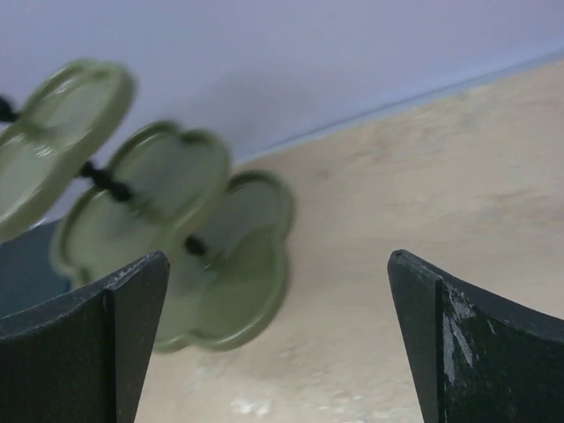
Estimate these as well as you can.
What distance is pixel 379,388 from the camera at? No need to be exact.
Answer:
33 cm
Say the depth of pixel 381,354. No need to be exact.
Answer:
34 cm
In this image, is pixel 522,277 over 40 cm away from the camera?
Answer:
no
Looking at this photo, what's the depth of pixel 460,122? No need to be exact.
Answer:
44 cm
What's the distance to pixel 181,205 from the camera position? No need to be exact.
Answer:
37 cm
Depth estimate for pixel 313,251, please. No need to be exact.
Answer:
44 cm
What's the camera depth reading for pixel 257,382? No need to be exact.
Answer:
39 cm
